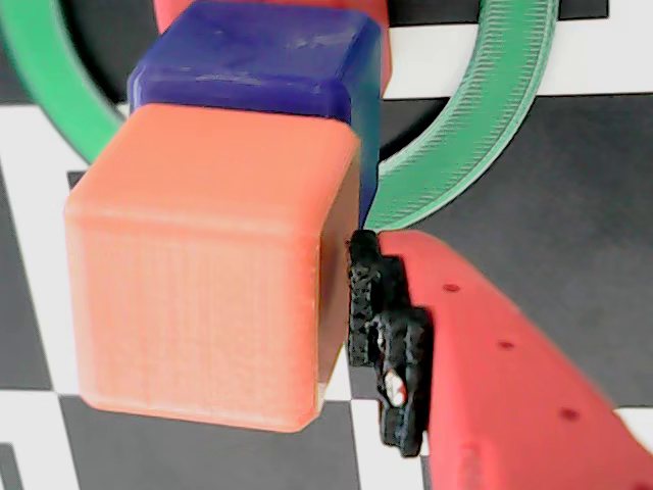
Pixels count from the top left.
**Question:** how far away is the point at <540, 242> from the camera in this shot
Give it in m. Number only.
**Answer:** 0.110

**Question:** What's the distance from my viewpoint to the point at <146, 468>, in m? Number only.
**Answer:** 0.147

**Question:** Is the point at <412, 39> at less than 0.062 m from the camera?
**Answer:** no

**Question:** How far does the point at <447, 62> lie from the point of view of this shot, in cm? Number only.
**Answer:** 10.5

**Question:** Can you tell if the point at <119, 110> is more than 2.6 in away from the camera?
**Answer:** yes

